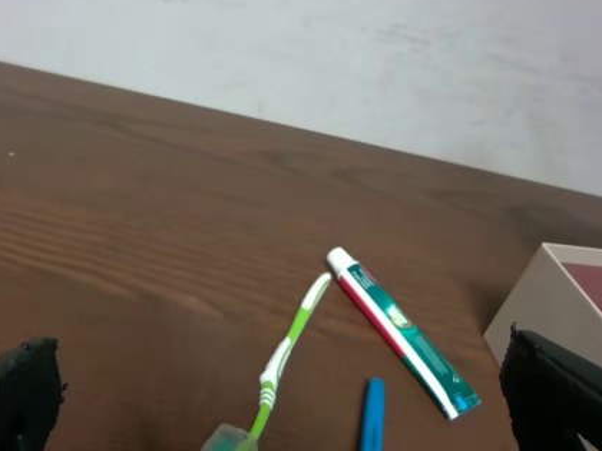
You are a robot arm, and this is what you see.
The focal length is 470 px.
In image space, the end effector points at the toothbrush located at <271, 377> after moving down.
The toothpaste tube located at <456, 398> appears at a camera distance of 0.289 m.
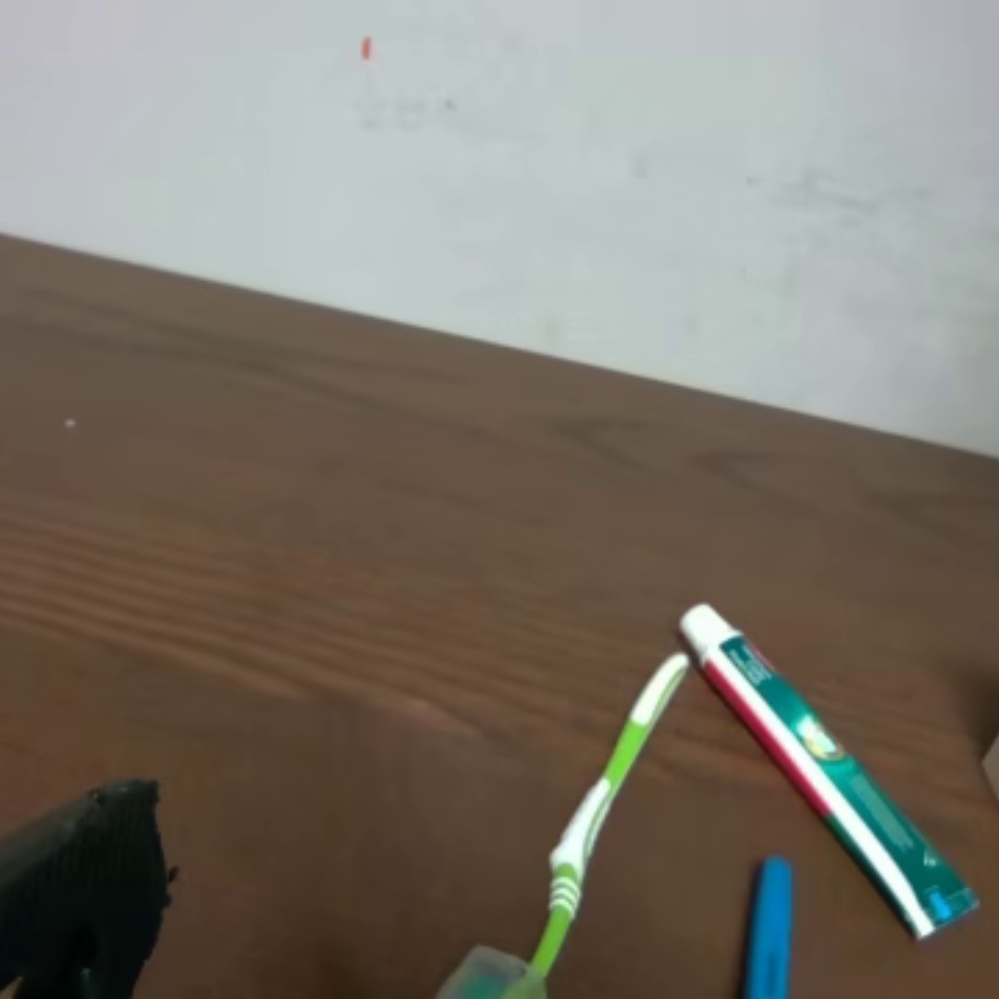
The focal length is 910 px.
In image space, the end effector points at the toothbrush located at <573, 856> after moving down.
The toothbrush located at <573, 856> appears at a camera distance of 0.277 m.
